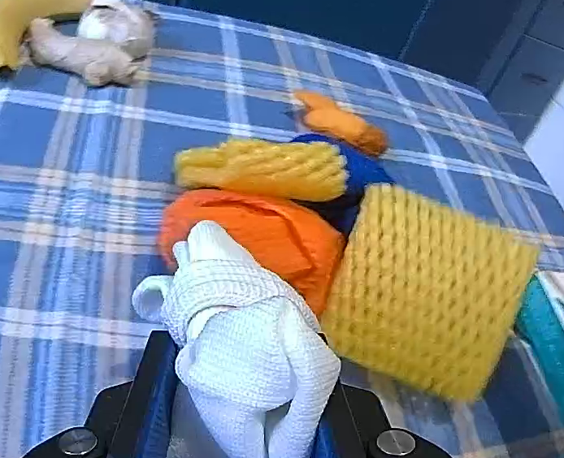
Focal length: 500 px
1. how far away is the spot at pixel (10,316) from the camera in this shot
173 mm
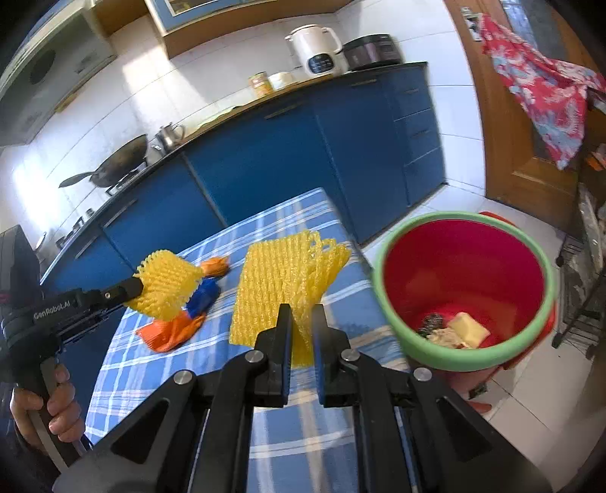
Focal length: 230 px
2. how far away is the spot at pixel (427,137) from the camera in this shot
1024 mm
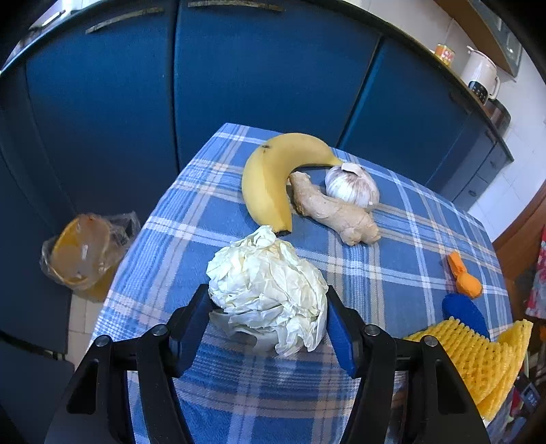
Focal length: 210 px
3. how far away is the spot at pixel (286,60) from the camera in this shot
285 mm
